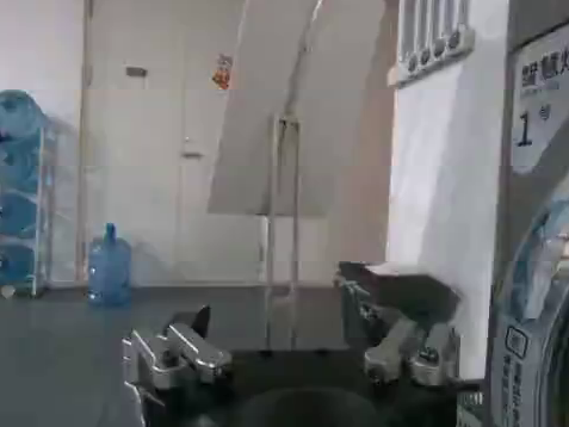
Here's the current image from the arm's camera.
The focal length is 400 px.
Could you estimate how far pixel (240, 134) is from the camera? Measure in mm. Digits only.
1561
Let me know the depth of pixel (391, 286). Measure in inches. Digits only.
60.4
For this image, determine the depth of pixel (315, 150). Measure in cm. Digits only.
180.0
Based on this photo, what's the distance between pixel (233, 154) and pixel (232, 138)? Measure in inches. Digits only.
2.5
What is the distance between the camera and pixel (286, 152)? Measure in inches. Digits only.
67.6
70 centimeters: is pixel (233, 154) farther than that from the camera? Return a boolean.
true
